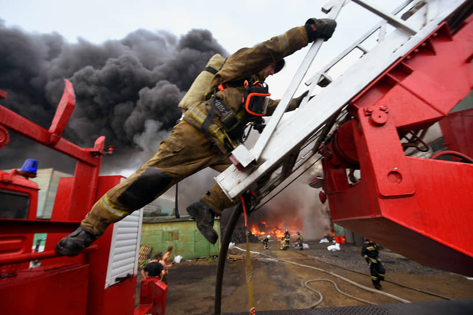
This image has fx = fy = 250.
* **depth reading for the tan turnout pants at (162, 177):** 1.49 m.
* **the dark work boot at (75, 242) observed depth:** 1.44 m.
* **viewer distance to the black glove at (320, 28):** 1.48 m.
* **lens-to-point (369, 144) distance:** 1.25 m.
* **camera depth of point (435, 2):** 1.44 m.
